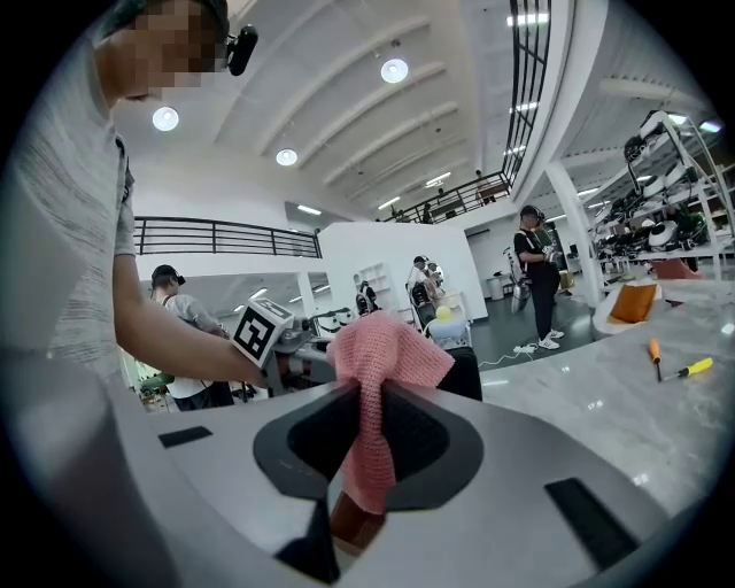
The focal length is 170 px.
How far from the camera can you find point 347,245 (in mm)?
4678

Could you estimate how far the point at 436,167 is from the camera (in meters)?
6.389

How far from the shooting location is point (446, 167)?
6374 mm

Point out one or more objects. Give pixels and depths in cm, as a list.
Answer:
- pink cloth (374, 386): 9.3 cm

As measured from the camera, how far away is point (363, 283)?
12.215ft

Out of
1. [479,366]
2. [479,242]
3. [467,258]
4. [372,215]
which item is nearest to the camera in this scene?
[479,366]

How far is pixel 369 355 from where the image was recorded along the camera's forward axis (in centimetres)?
9.7

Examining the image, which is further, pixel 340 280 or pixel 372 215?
pixel 372 215

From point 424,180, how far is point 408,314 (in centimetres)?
657.7

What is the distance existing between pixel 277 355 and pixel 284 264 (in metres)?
4.529

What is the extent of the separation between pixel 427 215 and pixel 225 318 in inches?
351.30

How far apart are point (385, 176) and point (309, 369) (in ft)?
26.299

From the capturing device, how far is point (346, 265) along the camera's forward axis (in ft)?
15.568

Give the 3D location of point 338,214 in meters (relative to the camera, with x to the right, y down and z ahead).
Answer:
(-1.402, -3.370, 6.650)

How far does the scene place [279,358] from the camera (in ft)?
0.677

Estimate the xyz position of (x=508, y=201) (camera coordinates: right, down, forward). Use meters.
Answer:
(3.811, -2.664, 3.773)

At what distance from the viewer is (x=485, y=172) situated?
5.475 meters

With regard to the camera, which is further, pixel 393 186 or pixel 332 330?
pixel 393 186
